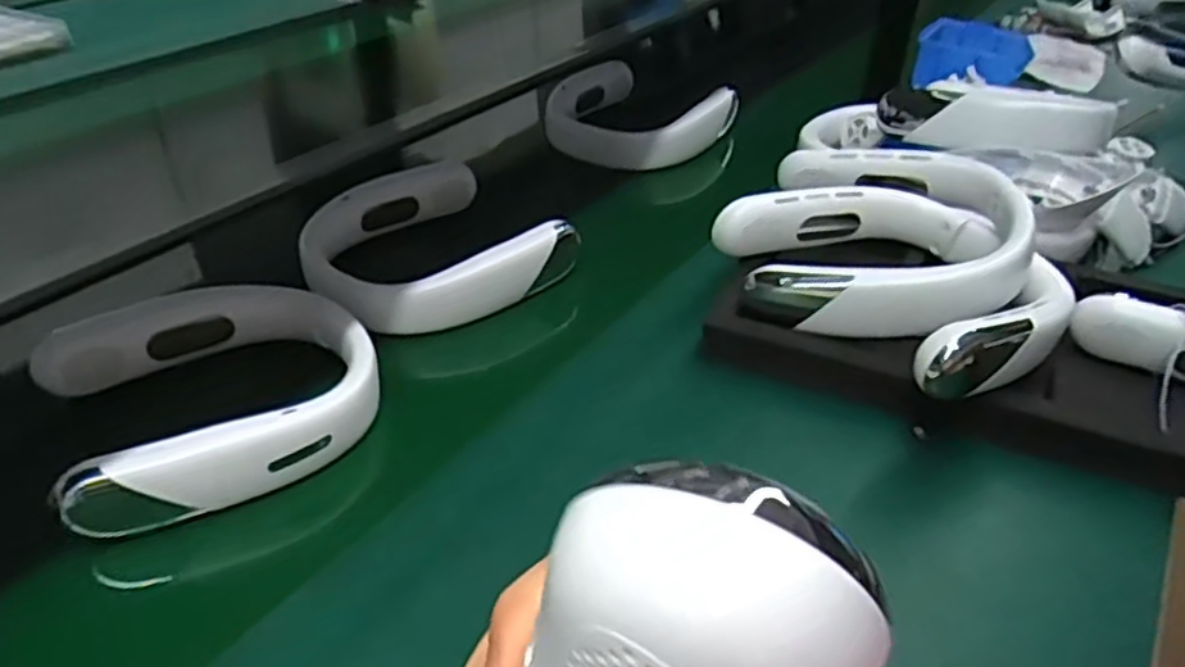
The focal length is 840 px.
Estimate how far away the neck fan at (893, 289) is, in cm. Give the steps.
Endpoints: (711, 235), (1035, 235)
True size ≈ 24.0 cm
Size in the image = 1035 − 711 = 324 px
Depth = focal length × true size / size in the image = 840 × 24.0 / 324 = 62.2 cm
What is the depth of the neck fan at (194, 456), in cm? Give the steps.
Endpoints: (51, 488), (379, 393)
True size ≈ 22.8 cm
Size in the image = √((379 − 51)² + (488 − 393)²) = 341 px
Depth = focal length × true size / size in the image = 840 × 22.8 / 341 = 56.2 cm
